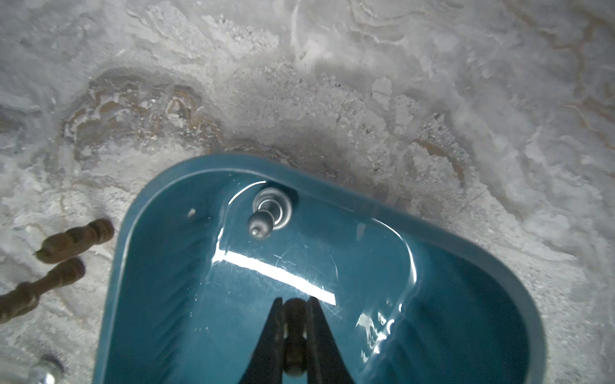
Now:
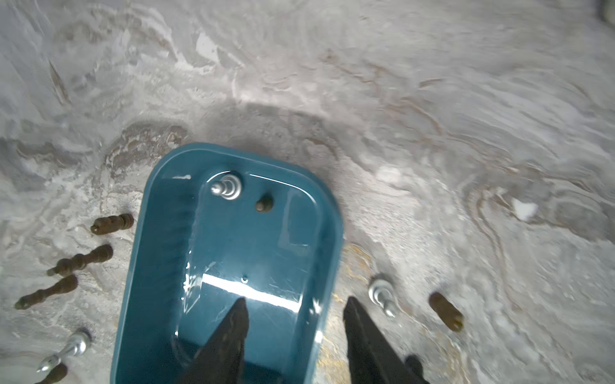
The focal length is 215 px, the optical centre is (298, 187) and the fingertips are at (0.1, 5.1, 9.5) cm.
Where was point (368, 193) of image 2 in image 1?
[503, 249]
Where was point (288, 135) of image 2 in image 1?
[384, 131]
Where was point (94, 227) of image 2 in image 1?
[43, 252]
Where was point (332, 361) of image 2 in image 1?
out of view
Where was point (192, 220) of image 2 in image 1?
[207, 249]
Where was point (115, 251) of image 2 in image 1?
[88, 268]
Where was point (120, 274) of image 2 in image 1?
[97, 299]
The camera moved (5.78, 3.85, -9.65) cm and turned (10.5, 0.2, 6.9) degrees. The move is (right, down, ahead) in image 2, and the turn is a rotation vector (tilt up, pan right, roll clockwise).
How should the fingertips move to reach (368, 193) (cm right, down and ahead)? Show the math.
Match in image 1: (503, 249)
Lens distortion: small
Corrected for the turn = (503, 249) rotated by (-10.5, -0.2, -6.9) degrees = (523, 267)
Parallax in x = 523 − 368 = 155 px
Pixels from centre = 523 − 298 = 225 px
Depth = (focal length × move right − pixels from centre × move ahead) / parallax = (215 × 5.78 − 225 × (-9.65)) / 155 = (1242.7 − (-2171.25)) / 155 = 3413.95 / 155 = 22.0 cm
Right of the camera = (x − centre x) × depth / focal length = (368 − 298) × 22.0 / 215 = 7.2 cm
Down from the camera = (y − centre y) × depth / focal length = (193 − 187) × 22.0 / 215 = 0.6 cm
From the fingertips = (right, down, depth) − fingertips = (7.2, 0.6, 22.0) − (0.1, 5.1, 9.5) = (7.1, -4.5, 12.5) cm
Between the fingers? no
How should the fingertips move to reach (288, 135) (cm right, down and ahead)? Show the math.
Match in image 1: (384, 131)
Lens distortion: small
Corrected for the turn = (384, 131) rotated by (-10.5, -0.2, -6.9) degrees = (375, 162)
Parallax in x = 375 − 288 = 87 px
Pixels from centre = 375 − 298 = 77 px
Depth = (focal length × move right − pixels from centre × move ahead) / parallax = (215 × 5.78 − 77 × (-9.65)) / 87 = (1242.7 − (-743.05)) / 87 = 1985.75 / 87 = 22.8 cm
Right of the camera ≈ -1.0 cm
Down from the camera ≈ -5.2 cm
From the fingertips = (right, down, depth) − fingertips = (-1.0, -5.2, 22.8) − (0.1, 5.1, 9.5) = (-1.1, -10.3, 13.3) cm
Between the fingers? no
